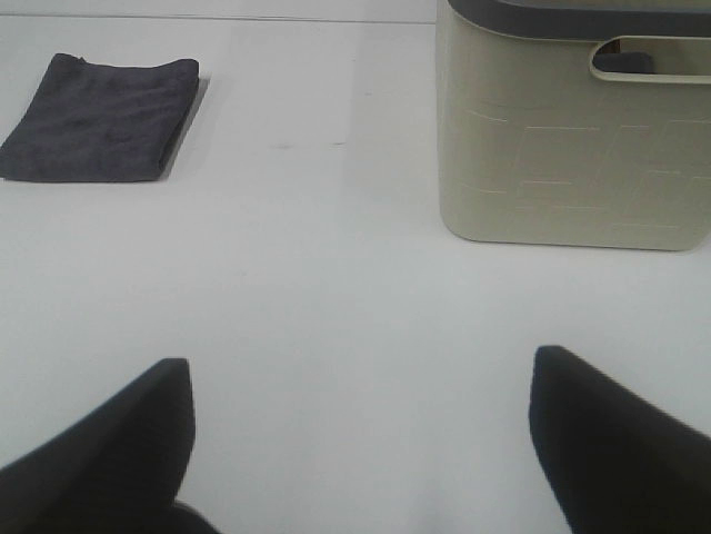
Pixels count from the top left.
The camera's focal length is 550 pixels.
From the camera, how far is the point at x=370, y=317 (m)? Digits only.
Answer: 0.417
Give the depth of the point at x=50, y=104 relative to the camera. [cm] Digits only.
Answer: 55.7
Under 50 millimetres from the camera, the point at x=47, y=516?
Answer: No
